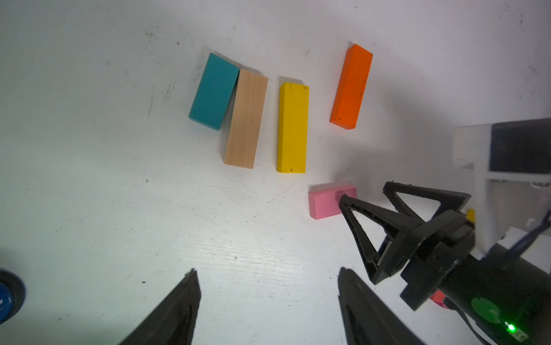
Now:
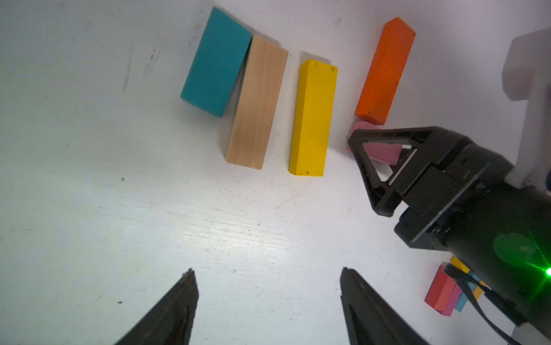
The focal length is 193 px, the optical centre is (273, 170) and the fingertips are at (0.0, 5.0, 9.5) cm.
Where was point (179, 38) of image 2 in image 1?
[187, 76]
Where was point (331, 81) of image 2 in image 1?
[304, 97]
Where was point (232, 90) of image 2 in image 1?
[226, 110]
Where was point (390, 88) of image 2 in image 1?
[356, 99]
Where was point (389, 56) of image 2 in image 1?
[351, 74]
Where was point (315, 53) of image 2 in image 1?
[290, 77]
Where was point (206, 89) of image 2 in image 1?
[207, 110]
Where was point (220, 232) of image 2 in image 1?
[222, 223]
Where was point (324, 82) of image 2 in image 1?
[298, 98]
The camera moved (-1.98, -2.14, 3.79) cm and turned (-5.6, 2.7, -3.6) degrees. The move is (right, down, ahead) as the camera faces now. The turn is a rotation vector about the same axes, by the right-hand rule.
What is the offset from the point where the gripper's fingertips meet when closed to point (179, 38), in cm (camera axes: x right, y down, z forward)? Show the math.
Match in image 1: (187, 76)
Lens distortion: small
With the camera's turn undone = (187, 76) rotated by (5.6, -2.7, 3.6) degrees = (178, 43)
Parallax in y = 43 - 38 = 5 px, too small to triangulate
Estimated depth ~ 13.2 cm
Right of the camera ~ -6.4 cm
Down from the camera ~ -8.4 cm
Offset = (right, down, depth) - fingertips = (-6.4, -8.4, 13.2) - (0.0, 5.0, 9.5) = (-6.4, -13.4, 3.7) cm
Between the fingers? no
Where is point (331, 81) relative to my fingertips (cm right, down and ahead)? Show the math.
Match in image 1: (304, 97)
Lens distortion: small
With the camera's turn undone = (304, 97) rotated by (5.6, -2.7, 3.6) degrees = (301, 77)
Parallax in x = 301 - 331 = -30 px
Pixels from centre = 301 - 273 = 28 px
Depth = (focal length * move right - pixels from centre * move ahead) / parallax = (193 * (-1.98) - 28 * 3.79) / (-30) = (-382.14 - 106.12) / (-30) = -488.26 / (-30) = 16.3 cm
Right of the camera ~ 4.9 cm
Down from the camera ~ -7.0 cm
Offset = (right, down, depth) - fingertips = (4.9, -7.0, 16.3) - (0.0, 5.0, 9.5) = (4.9, -12.0, 6.8) cm
Between the fingers? no
